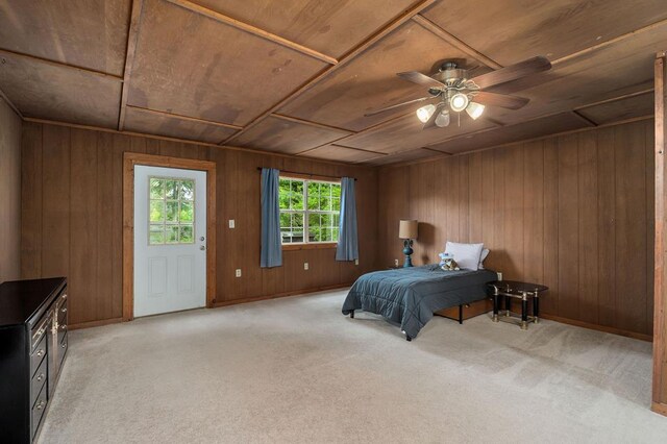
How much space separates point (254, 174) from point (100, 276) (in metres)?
2.49

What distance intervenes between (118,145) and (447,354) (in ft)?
14.9

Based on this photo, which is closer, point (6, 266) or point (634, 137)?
point (6, 266)

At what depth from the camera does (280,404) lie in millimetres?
2293

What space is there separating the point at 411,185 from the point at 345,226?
1463 mm

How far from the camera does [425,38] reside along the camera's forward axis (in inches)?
80.0

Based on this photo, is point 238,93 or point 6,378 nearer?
point 6,378

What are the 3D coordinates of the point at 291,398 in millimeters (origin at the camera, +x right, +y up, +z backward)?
(-304, -1274, -2373)

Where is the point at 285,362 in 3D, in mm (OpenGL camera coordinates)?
(-439, -1269, -2980)

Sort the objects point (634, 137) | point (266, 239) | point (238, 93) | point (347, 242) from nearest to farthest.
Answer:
point (238, 93)
point (634, 137)
point (266, 239)
point (347, 242)

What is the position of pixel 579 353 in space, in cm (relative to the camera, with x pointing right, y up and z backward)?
(237, -127, -317)

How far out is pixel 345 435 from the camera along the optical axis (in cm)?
197

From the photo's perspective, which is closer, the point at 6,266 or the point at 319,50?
the point at 319,50

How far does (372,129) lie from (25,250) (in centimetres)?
417

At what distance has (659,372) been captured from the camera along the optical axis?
2.22m

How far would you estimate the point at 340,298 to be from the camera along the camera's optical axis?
5.46 m

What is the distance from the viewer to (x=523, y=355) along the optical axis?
3109 millimetres

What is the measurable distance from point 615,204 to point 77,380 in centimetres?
559

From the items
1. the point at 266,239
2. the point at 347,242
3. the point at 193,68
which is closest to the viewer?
the point at 193,68

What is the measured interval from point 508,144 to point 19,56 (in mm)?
5291

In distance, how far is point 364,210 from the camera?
6.69 metres

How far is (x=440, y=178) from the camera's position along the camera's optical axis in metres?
5.68

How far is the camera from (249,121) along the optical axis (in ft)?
12.3
